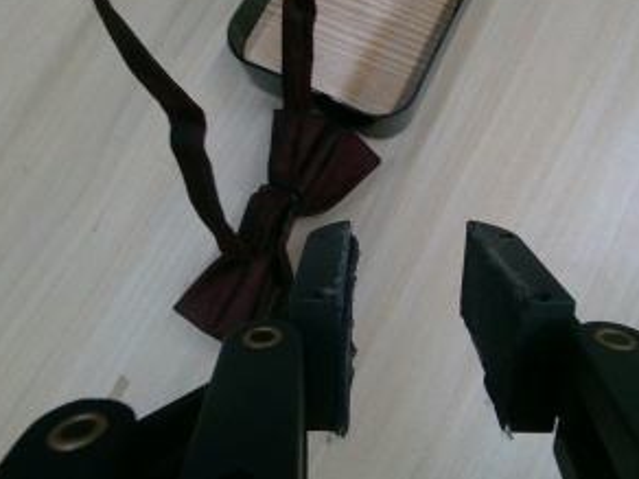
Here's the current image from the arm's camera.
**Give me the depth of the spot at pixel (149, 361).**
24.4 centimetres

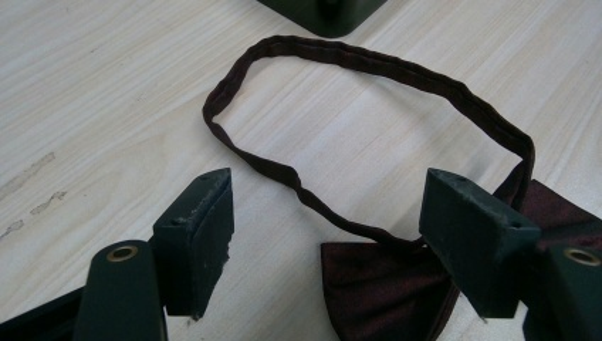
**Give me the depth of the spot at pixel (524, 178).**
14.3 centimetres

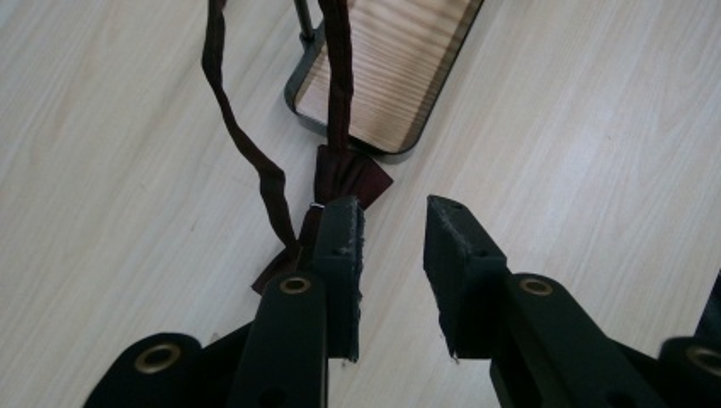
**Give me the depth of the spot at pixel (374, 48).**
27.7 centimetres

